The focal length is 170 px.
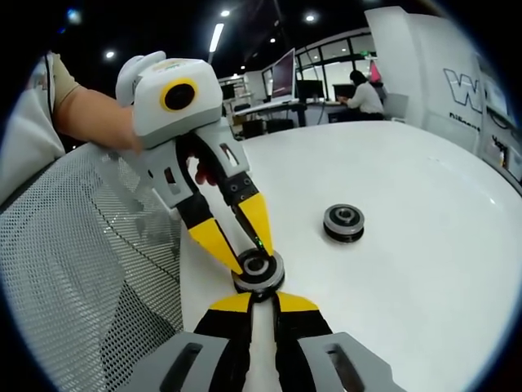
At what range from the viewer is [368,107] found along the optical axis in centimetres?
144.9

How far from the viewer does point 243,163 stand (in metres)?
0.134

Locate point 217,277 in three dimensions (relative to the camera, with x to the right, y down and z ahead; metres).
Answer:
(-0.041, 0.064, 0.145)

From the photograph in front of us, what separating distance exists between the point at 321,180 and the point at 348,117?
1967 millimetres

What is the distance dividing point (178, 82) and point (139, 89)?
0.027m

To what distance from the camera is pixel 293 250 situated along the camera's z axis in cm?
15.7

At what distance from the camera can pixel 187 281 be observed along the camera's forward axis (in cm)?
14.4

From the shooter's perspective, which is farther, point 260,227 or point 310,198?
point 310,198

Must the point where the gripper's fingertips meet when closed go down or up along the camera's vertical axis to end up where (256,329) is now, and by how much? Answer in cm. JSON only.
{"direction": "down", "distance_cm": 2.6}

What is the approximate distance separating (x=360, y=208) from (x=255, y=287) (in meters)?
0.156

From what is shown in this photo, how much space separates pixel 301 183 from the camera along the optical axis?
0.257m

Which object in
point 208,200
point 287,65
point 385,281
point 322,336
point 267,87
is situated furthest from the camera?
point 267,87

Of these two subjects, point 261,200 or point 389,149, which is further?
point 389,149

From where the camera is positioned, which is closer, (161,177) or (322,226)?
(161,177)

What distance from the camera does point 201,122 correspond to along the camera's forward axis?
0.368 ft

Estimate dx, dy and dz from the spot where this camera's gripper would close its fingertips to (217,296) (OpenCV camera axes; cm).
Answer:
(-4.2, 1.3, 0.3)

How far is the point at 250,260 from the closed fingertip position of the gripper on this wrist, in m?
0.024

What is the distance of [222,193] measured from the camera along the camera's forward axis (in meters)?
0.135

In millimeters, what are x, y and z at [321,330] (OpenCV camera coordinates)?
(27, 59, 64)

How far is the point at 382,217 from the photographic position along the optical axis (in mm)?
168

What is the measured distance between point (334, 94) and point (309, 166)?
3450mm

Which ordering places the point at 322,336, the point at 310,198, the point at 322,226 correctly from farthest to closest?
the point at 310,198 > the point at 322,226 > the point at 322,336

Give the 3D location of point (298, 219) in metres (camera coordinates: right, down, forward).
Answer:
(0.039, 0.014, 0.193)

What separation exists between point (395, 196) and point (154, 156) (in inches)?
11.24

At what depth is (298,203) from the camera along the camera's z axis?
0.715 feet

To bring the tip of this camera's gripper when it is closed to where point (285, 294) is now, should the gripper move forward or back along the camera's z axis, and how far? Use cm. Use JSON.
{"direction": "back", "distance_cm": 2.3}

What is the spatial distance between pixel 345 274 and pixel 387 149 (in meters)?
0.393
